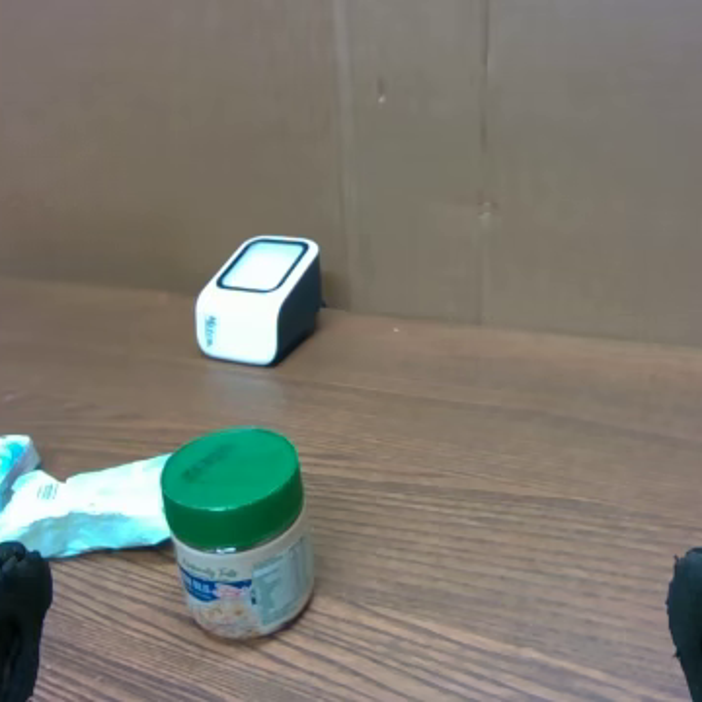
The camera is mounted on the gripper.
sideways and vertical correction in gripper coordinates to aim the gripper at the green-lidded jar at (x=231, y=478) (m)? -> 0.066 metres left, 0.106 metres down
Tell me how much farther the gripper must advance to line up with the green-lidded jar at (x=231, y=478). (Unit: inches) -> 6.7 inches
